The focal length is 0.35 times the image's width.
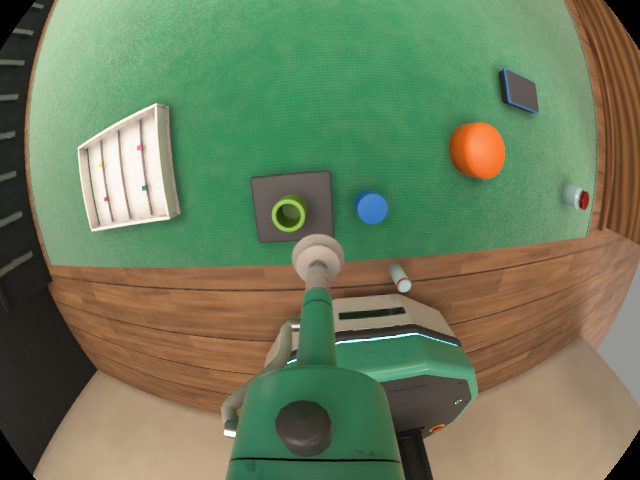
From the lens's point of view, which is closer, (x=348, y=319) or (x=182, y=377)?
(x=348, y=319)

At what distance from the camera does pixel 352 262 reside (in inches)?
19.64

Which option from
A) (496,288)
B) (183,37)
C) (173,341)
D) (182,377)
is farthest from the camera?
(182,377)

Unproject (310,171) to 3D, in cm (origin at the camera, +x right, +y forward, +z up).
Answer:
(-1.8, 41.3, 13.1)

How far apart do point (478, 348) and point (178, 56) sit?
1.29m

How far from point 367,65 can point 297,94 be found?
15.5 cm

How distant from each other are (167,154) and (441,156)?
593 mm

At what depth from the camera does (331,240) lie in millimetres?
182

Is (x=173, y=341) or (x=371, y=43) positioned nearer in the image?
(x=371, y=43)

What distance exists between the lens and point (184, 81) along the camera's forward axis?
0.34 meters

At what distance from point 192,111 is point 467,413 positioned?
1550 mm

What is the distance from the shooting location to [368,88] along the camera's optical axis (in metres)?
0.36

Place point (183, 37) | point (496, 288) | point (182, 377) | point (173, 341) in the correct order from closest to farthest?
1. point (183, 37)
2. point (496, 288)
3. point (173, 341)
4. point (182, 377)

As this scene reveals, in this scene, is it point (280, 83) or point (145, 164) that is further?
point (145, 164)

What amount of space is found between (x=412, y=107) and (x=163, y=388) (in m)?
1.49

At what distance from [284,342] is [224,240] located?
433 millimetres

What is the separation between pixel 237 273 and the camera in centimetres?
51.2

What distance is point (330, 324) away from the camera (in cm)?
10.4

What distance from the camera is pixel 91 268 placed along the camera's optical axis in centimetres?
52.7

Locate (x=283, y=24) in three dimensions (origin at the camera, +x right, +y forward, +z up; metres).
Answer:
(-0.076, 0.308, 0.448)

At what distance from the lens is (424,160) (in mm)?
412

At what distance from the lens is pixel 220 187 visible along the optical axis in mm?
435

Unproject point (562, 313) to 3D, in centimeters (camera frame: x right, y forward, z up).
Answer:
(124.9, 61.4, -37.9)
